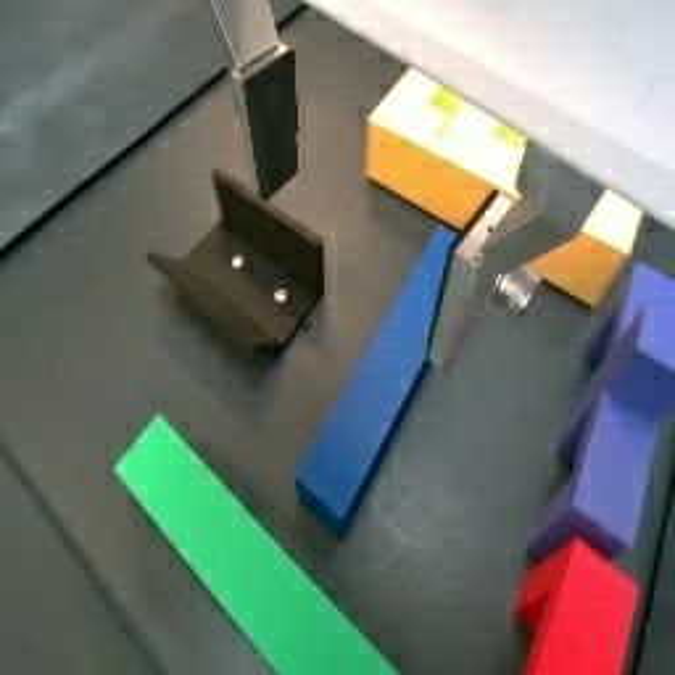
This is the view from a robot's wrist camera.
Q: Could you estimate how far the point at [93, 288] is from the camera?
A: about 0.369 meters
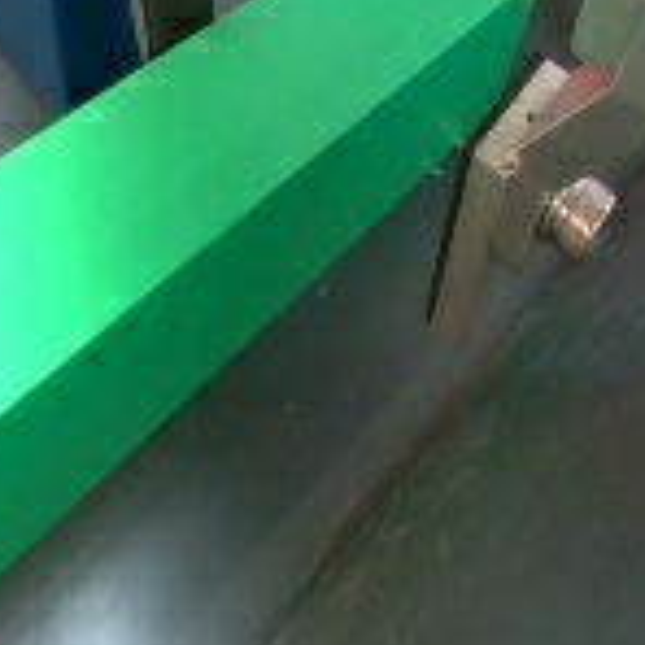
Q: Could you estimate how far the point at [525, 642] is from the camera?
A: about 0.100 meters
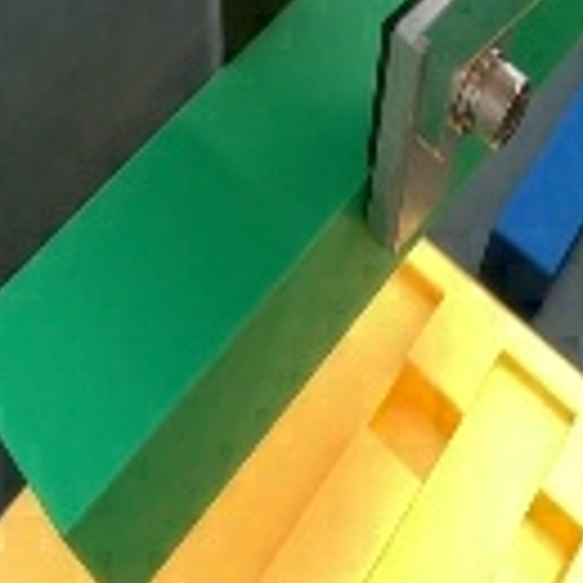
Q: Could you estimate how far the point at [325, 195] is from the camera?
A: about 0.130 meters
